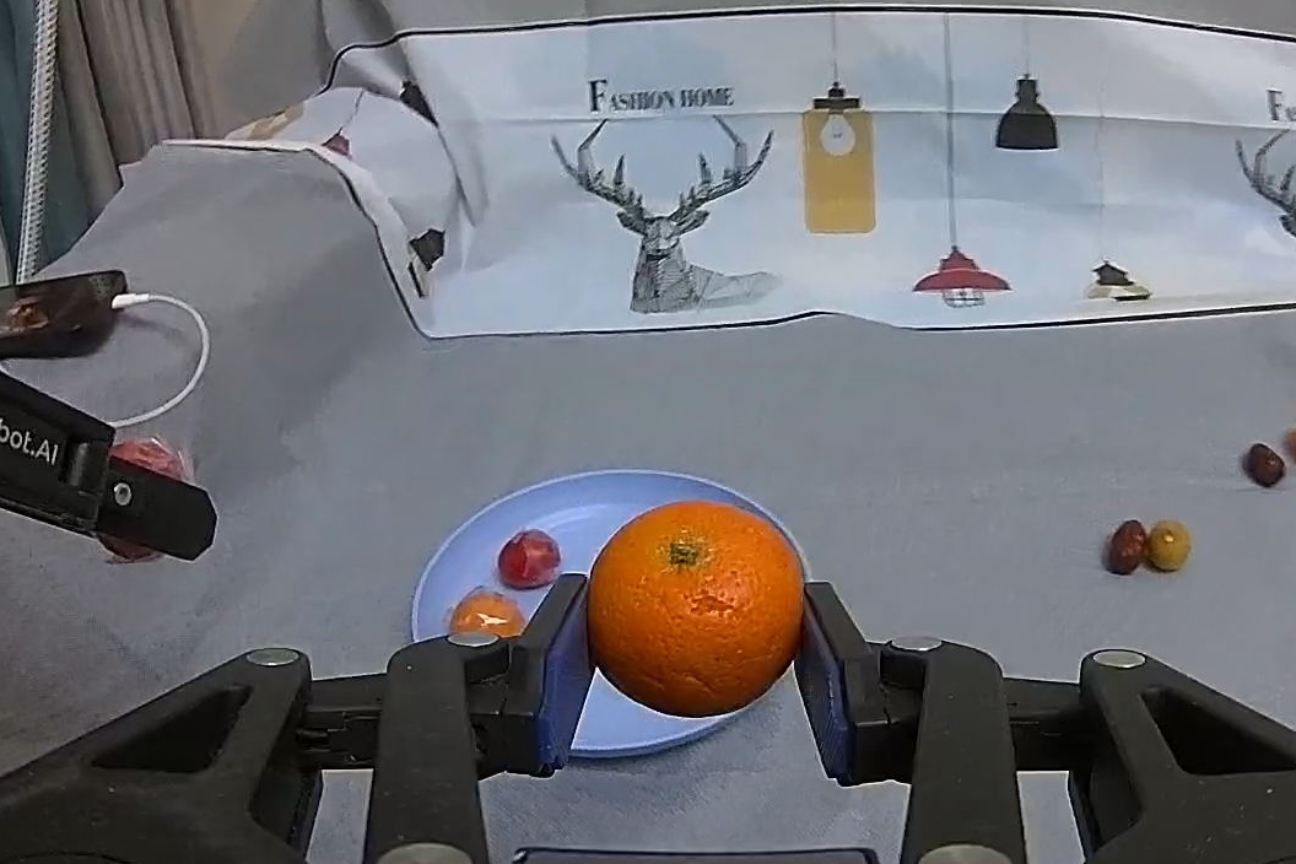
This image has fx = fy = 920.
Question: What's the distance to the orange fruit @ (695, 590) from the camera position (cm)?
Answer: 12.5 cm

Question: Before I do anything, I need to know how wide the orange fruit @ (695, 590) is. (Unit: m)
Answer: 0.030 m

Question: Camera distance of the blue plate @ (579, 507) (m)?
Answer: 0.520 m

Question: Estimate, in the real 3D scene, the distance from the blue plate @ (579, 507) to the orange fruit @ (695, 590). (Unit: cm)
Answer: 40.3 cm

